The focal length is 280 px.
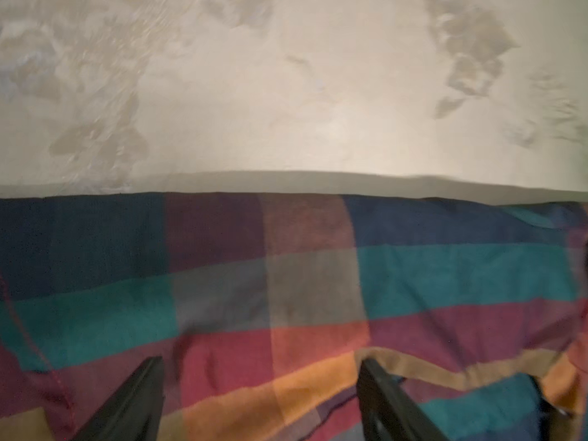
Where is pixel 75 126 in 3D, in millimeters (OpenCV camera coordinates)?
(-119, -48, 137)

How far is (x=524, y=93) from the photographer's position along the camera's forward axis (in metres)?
0.284

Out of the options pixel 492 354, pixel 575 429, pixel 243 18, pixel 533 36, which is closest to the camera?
pixel 243 18

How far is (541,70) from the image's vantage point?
0.294 metres

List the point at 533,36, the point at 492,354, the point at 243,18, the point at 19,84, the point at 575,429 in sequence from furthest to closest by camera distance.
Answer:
the point at 533,36 → the point at 575,429 → the point at 492,354 → the point at 243,18 → the point at 19,84

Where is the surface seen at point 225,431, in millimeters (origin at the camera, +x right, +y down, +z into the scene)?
(-36, 101, 143)

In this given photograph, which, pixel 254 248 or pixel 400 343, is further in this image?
pixel 400 343

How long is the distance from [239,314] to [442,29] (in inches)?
10.38

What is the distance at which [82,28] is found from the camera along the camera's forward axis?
0.138m

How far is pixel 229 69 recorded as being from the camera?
0.172 m

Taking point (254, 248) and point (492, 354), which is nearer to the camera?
point (254, 248)

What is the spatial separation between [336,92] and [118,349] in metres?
0.200

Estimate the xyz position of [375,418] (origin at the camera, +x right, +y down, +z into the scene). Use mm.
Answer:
(25, 58, 93)

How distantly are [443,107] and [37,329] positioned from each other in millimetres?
302

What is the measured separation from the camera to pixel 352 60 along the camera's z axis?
0.209 meters

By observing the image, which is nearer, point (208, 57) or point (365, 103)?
point (208, 57)

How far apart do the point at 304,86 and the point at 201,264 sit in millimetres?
130

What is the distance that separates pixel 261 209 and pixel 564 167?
31.7 centimetres

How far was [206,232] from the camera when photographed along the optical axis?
0.486 ft

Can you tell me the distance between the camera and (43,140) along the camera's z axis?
131 millimetres

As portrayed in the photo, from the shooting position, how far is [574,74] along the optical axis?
314 millimetres

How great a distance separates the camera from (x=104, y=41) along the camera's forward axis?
0.468 ft

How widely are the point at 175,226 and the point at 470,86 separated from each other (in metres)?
0.265
